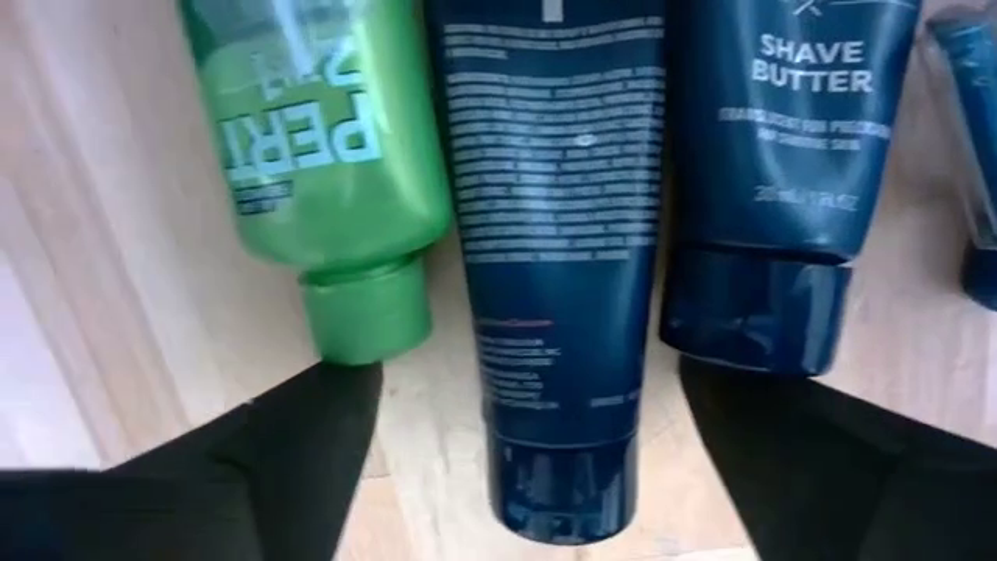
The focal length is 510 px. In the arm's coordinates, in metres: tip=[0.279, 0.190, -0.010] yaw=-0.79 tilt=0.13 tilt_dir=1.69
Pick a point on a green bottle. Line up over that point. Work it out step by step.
Green bottle: at (313, 156)
Going straight down, the gripper lands at: (544, 365)
Gap right in the image ≈ -0.036 m
Gap up in the image ≈ 0.045 m
Image right, in the arm's axes = (cos(yaw), sin(yaw)) = (cos(-0.79), sin(-0.79)) = (0.704, -0.710)
Image up, in the arm's axes = (-sin(yaw), cos(yaw)) = (0.710, 0.704)
Move = gap right × image right + gap up × image up = -0.036 × (0.704, -0.710) + 0.045 × (0.710, 0.704) = (0.007, 0.057) m
New position = tip + move = (0.279, 0.190) + (0.007, 0.057) = (0.286, 0.247) m
Distance to move = √(0.007² + 0.057²) = 0.057 m
Already lined up (within 0.02 m)? 0.057 ≥ 0.02, so no
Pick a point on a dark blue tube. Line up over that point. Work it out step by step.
Dark blue tube: at (549, 234)
Going straight down, the gripper lands at: (544, 365)
Gap right in the image ≈ 0.000 m
Gap up in the image ≈ 0.034 m
Image right, in the arm's axes = (cos(yaw), sin(yaw)) = (cos(-0.79), sin(-0.79)) = (0.704, -0.710)
Image up, in the arm's axes = (-sin(yaw), cos(yaw)) = (0.710, 0.704)
Move = gap right × image right + gap up × image up = 0.000 × (0.704, -0.710) + 0.034 × (0.710, 0.704) = (0.024, 0.024) m
New position = tip + move = (0.279, 0.190) + (0.024, 0.024) = (0.303, 0.214) m
Distance to move = √(0.024² + 0.024²) = 0.034 m
Already lined up (within 0.02 m)? 0.034 ≥ 0.02, so no
